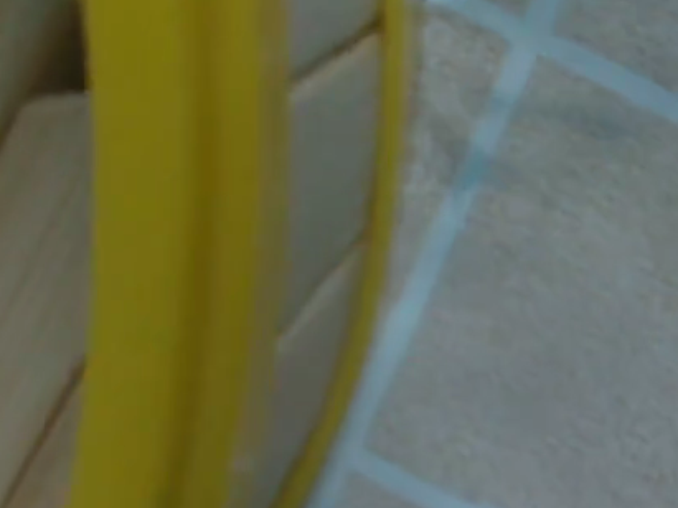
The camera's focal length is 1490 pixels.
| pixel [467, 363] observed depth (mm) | 163 |
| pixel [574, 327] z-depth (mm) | 160 |
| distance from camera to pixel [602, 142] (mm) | 155 |
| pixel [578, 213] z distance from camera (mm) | 157 |
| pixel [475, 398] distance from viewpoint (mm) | 163 |
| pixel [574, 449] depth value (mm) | 162 |
